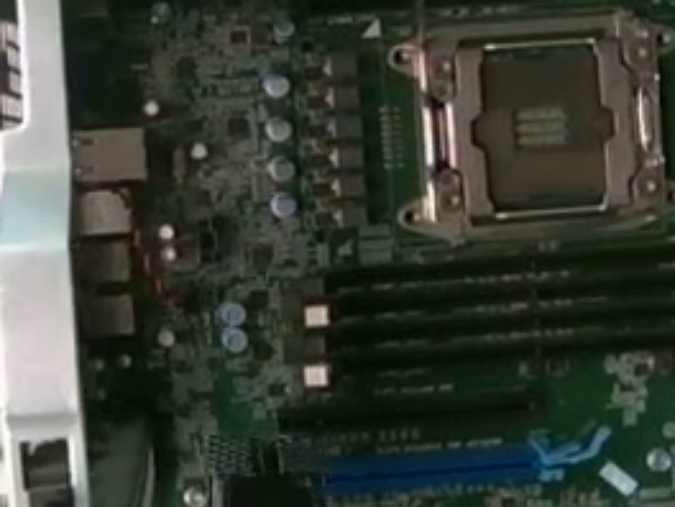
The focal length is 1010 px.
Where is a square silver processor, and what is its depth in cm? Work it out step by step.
Position in the image: (543, 124)
Edges: (421, 137), (661, 117)
Apparent size = √((661 - 421)² + (137 - 117)²) = 241 px
Real size ≈ 8.5 cm
Depth = focal length × real size / apparent size = 1010 × 8.5 / 241 = 35.6 cm
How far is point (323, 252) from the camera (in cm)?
35.4
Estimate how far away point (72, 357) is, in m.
0.204
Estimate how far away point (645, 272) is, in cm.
35.3
